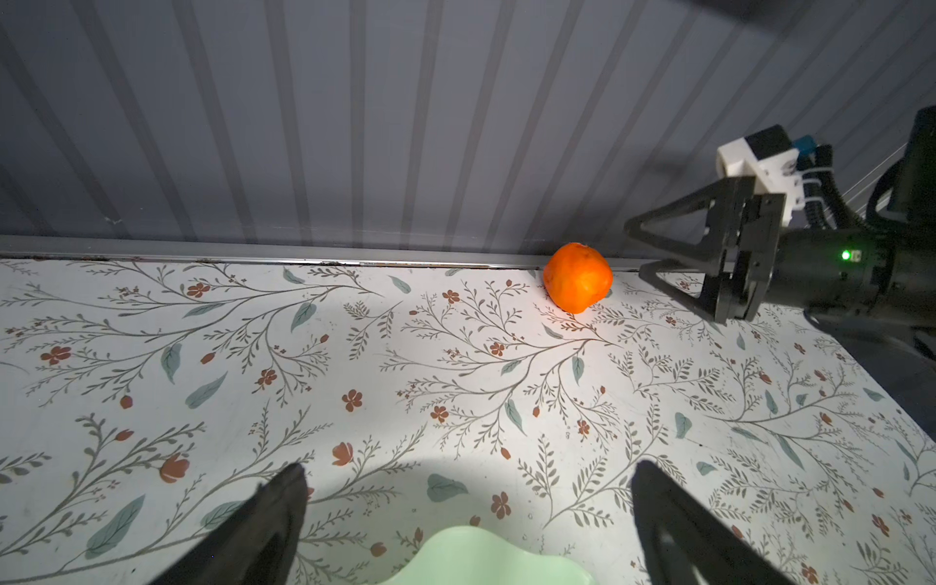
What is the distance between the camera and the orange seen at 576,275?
It's roughly 359 millimeters from the lens.

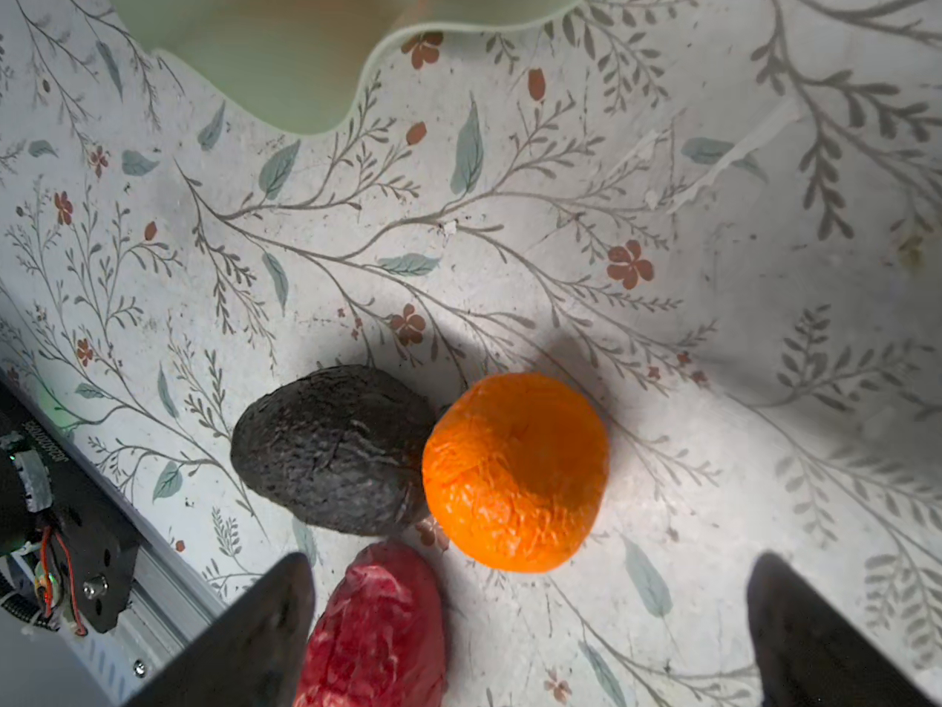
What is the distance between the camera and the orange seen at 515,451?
It's roughly 131 millimeters from the lens.

